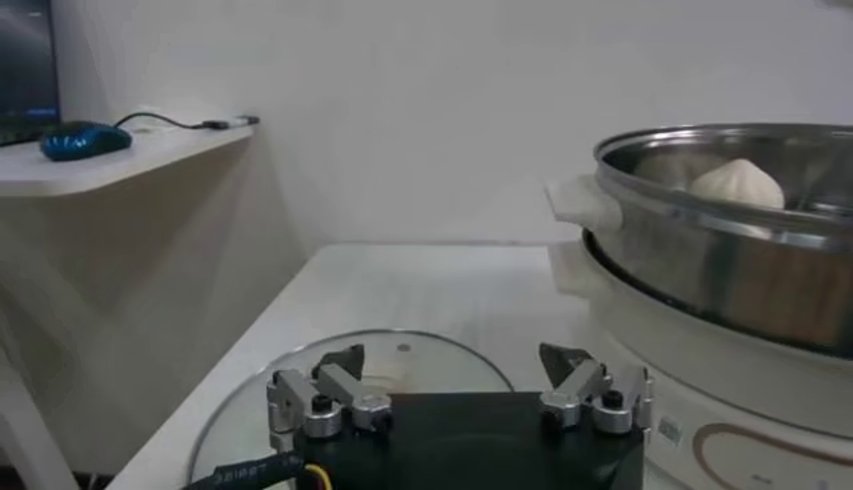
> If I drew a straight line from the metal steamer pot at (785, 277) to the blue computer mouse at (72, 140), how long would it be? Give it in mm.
636 mm
